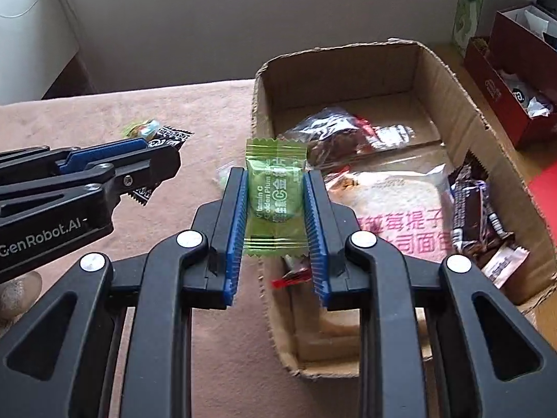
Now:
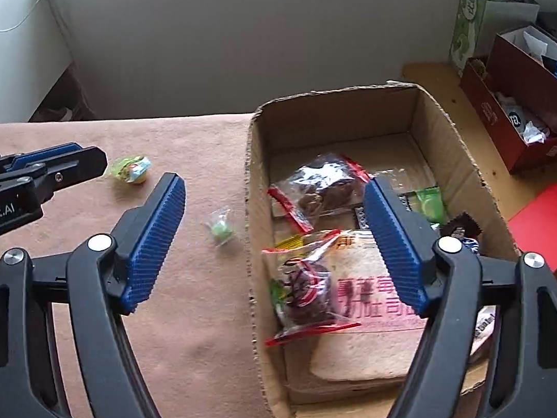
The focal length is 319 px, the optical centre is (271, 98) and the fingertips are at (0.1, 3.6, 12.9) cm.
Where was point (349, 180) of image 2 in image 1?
[354, 130]
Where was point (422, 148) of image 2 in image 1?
[425, 105]
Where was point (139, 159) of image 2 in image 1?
[147, 123]
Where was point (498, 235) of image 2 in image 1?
[507, 181]
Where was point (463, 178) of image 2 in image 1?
[467, 123]
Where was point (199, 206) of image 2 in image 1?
[206, 163]
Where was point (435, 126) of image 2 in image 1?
[436, 78]
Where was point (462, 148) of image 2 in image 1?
[464, 95]
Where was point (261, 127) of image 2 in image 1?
[266, 82]
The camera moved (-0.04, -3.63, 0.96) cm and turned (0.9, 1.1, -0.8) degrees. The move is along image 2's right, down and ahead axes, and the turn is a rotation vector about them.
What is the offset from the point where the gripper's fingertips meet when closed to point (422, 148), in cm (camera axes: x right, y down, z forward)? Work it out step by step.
Same point in image 1: (425, 105)
Lens distortion: too large to triangulate
Depth: about 28.7 cm
Right of the camera: about 15.0 cm
Down from the camera: about 5.0 cm
Offset = (right, down, depth) - fingertips = (15.0, 5.0, 28.7) - (0.1, 3.6, 12.9) = (14.9, 1.4, 15.8) cm
Would closing now pinch that exact spot? no
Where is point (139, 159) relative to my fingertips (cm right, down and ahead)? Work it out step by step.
Same point in image 1: (147, 123)
Lens distortion: too large to triangulate
Depth: about 32.2 cm
Right of the camera: about -14.4 cm
Down from the camera: about 6.7 cm
Offset = (right, down, depth) - fingertips = (-14.4, 6.7, 32.2) - (0.1, 3.6, 12.9) = (-14.5, 3.1, 19.3) cm
Would closing now pinch that exact spot? no
